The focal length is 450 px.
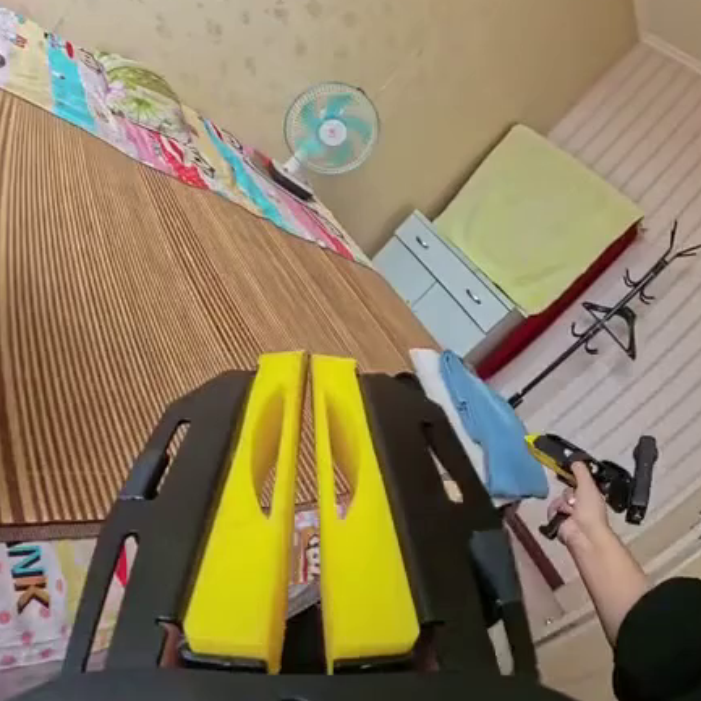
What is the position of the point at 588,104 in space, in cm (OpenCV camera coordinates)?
(226.8, -231.8, 363.3)

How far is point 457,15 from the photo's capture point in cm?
244.0

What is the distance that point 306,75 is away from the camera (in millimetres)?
2317

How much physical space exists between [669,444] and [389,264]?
2.802 meters

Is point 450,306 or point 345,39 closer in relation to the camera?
point 345,39

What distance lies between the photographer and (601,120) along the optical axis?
3.570m

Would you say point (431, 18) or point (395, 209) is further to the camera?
point (395, 209)

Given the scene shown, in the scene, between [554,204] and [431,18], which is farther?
[554,204]

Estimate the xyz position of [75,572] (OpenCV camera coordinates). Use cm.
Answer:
(-28.6, 23.2, 38.6)

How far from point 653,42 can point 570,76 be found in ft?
3.812

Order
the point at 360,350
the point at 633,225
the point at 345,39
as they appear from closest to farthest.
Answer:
the point at 360,350 → the point at 345,39 → the point at 633,225

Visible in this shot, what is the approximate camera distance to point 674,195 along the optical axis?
10.559ft

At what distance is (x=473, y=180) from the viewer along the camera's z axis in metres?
3.721

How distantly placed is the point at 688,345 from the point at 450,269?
2.075m

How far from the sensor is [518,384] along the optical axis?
3784mm

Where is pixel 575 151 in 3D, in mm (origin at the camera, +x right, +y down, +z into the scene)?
(2085, -1831, 3703)

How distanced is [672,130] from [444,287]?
261.7 centimetres

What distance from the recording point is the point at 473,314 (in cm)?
344.9

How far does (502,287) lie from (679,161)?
2.048m

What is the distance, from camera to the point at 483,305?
11.206 feet

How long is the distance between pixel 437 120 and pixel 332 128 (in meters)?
1.211

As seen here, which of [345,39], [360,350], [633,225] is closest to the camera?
[360,350]

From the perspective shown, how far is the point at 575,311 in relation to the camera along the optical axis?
354.9cm
